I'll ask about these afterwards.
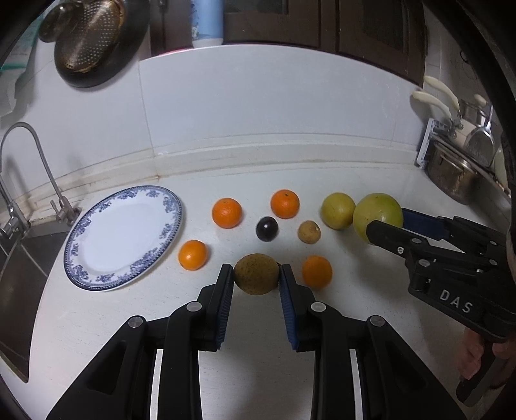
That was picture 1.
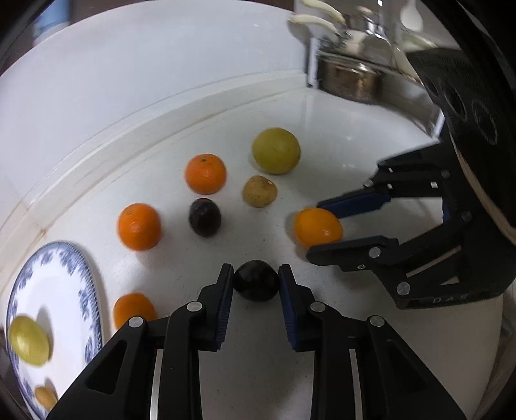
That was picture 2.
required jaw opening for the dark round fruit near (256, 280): 2.8 centimeters.
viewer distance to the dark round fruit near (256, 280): 10.8 centimeters.
